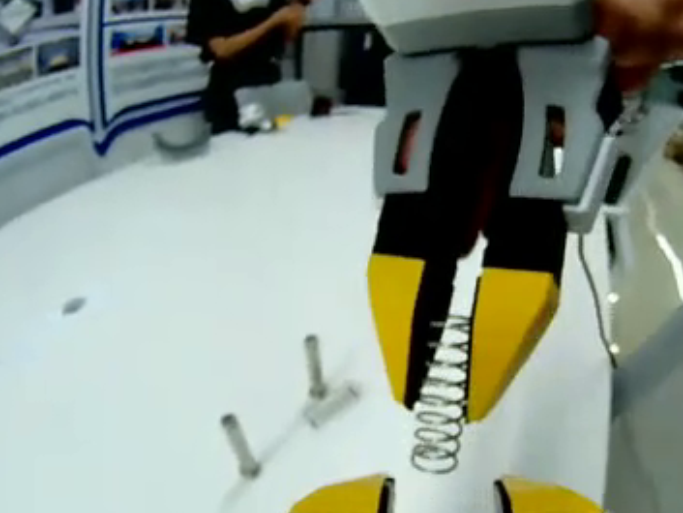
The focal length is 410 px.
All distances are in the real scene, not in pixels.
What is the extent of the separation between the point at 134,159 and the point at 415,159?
2520mm

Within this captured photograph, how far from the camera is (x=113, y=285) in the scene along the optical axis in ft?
1.626

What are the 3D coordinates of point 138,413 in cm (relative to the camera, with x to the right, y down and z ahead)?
(-18.5, 12.8, 31.0)

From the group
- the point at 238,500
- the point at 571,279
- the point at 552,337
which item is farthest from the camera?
the point at 571,279

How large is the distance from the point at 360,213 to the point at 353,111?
116.9 centimetres

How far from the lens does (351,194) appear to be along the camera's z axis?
75.1 centimetres

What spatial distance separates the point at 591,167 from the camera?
10.0 cm

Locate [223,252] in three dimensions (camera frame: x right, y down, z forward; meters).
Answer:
(-0.166, -0.007, 0.560)

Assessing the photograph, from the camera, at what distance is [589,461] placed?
0.240 m

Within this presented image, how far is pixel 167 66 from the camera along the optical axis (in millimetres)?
2187

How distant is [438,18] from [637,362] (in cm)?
35.9

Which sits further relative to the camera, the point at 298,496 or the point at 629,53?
the point at 298,496

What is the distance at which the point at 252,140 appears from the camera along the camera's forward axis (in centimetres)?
121.1

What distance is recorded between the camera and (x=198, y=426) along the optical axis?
0.983 ft

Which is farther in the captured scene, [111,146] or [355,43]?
[355,43]

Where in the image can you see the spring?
(440,428)

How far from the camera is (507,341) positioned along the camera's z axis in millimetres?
102

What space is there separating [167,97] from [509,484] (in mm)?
2690
